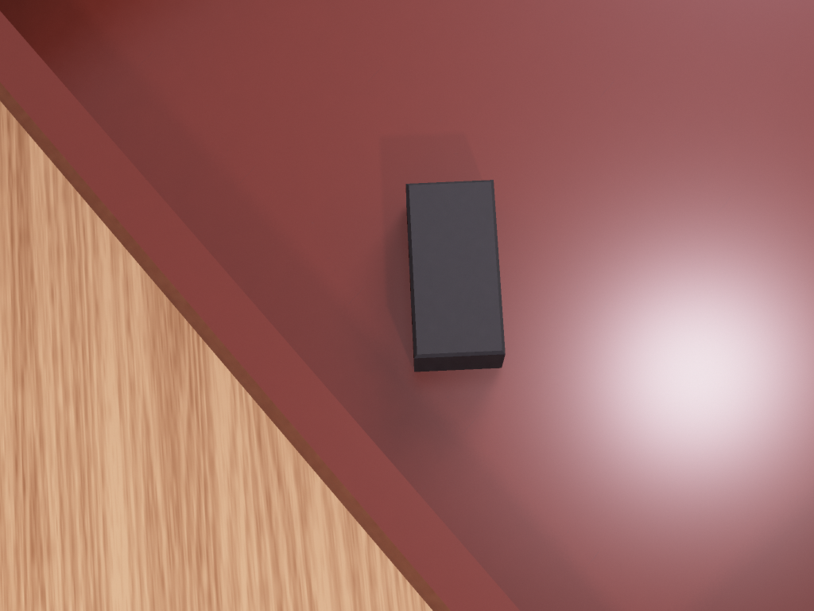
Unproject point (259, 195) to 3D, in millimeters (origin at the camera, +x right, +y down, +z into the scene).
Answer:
(-48, -36, 431)

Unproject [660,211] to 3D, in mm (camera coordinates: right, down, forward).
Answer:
(83, -31, 429)

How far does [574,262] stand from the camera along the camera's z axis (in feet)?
1.391

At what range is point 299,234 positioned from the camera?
427 mm

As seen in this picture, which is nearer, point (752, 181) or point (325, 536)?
point (325, 536)

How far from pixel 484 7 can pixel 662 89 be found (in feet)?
0.219

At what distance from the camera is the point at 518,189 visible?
0.431 meters

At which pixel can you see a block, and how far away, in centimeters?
[455, 276], 40.2 centimeters

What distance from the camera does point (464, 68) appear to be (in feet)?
1.454

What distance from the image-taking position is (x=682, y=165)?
0.433 meters

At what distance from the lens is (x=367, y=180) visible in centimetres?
43.2

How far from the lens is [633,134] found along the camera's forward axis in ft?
1.431

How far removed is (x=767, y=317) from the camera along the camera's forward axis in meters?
0.419

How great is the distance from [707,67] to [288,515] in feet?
0.667

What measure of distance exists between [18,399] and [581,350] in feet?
0.586

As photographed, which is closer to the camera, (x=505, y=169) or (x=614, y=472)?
(x=614, y=472)

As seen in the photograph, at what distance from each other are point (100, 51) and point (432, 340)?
0.155 m
